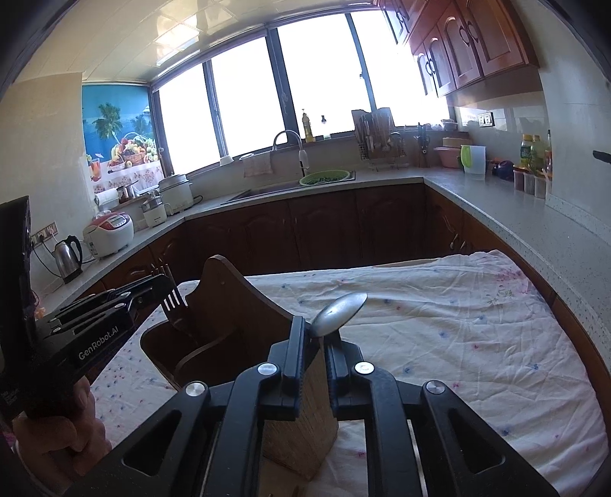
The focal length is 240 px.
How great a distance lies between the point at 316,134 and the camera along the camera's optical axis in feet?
5.10

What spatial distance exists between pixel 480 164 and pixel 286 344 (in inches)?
44.80

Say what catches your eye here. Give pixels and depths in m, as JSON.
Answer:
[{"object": "fork", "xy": [176, 311], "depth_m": 0.182}, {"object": "cloth-covered tabletop", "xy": [439, 325], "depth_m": 0.277}, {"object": "spoon", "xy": [338, 312], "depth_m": 0.107}]

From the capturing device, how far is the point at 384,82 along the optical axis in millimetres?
1345

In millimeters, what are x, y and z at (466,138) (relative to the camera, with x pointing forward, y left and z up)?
(1246, -1128, 892)

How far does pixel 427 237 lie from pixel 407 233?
11.3 cm

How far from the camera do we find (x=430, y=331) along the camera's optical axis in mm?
274

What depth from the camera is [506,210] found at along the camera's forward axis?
45.7cm

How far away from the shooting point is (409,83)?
1.30 meters

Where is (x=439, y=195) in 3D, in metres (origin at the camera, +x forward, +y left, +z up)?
(0.809, -0.514, 0.267)

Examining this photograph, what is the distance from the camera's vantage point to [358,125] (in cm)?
127.2

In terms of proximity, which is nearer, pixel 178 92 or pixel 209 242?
pixel 209 242

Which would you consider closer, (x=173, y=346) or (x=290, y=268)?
(x=173, y=346)

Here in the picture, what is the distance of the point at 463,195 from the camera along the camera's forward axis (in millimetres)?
622

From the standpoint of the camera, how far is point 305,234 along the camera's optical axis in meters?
1.26

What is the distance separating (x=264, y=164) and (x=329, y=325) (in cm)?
173.9

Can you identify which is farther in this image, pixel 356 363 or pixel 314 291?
pixel 314 291

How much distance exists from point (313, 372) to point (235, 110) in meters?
2.15
